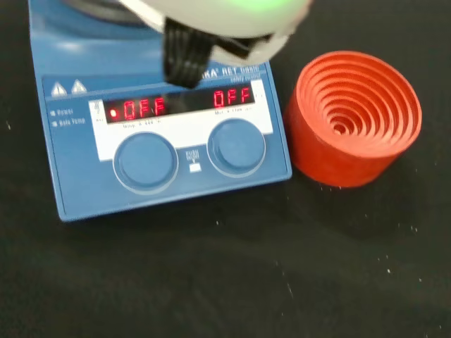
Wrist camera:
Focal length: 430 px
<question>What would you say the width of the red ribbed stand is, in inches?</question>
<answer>4</answer>
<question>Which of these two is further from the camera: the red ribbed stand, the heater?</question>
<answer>red ribbed stand</answer>
